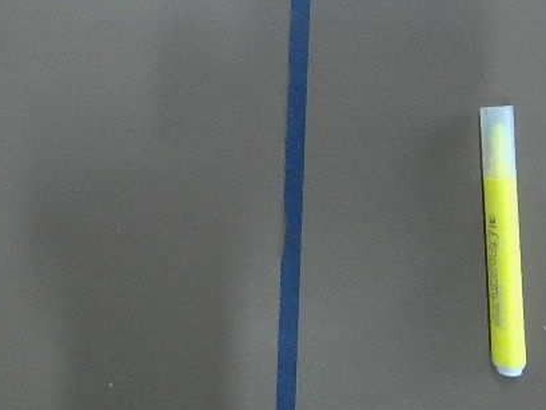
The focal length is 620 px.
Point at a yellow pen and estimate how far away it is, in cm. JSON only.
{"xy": [497, 118], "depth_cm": 30.7}
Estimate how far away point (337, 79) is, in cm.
32.0
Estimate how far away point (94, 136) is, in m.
0.330
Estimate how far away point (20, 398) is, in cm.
33.5
